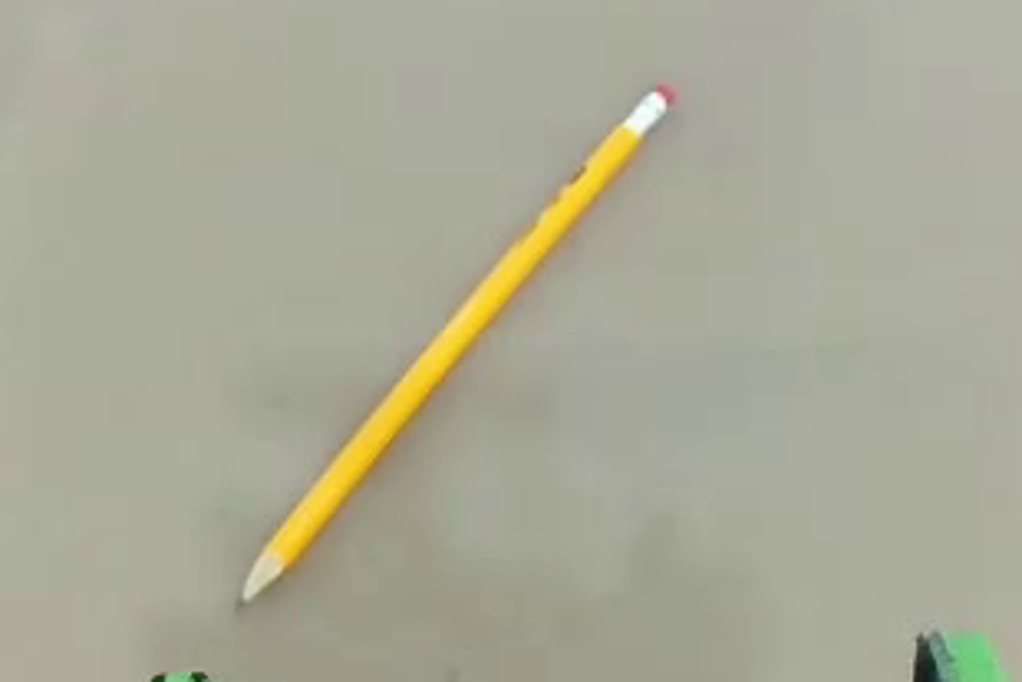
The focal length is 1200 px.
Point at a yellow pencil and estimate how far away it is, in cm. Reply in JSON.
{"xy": [621, 143], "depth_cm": 32.1}
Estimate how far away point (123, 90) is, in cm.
30.1
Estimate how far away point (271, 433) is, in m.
0.302
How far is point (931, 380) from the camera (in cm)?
33.7
